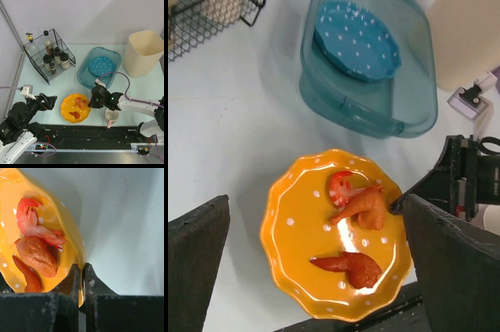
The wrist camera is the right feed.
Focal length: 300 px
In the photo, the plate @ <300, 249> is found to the left of the gripper.
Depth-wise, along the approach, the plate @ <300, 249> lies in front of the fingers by 6.2 cm.
